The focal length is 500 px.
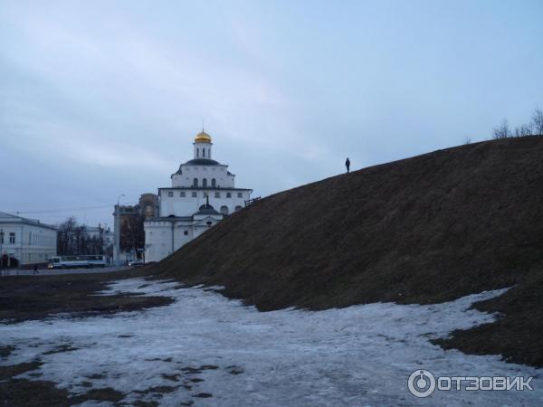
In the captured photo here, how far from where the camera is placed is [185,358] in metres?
10.1

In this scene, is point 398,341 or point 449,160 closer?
point 398,341

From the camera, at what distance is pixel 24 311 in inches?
811

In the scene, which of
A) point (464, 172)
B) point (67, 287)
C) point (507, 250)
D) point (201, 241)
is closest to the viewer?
point (507, 250)

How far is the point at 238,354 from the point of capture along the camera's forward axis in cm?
1046

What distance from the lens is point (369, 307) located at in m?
15.0

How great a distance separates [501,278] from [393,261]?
207 inches

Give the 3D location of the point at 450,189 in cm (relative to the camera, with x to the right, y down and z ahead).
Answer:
(845, -66, 2378)

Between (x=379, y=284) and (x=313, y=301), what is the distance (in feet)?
8.16

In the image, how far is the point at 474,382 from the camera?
771 cm

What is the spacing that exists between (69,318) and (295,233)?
14576 mm

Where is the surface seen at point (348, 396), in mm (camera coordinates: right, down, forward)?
(1131, 2823, 7348)

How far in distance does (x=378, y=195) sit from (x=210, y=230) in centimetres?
2526

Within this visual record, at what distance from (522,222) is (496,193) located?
368 centimetres

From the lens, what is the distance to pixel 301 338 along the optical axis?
12.6 metres

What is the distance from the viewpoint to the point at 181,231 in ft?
248

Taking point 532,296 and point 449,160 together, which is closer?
point 532,296

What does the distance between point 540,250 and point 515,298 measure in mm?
4136

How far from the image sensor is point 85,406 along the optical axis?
7.21 m

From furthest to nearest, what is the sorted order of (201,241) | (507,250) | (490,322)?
(201,241) → (507,250) → (490,322)

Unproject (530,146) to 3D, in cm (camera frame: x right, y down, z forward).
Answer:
(1282, -280, 2486)

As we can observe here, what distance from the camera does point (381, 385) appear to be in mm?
7797

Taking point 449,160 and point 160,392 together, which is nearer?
point 160,392
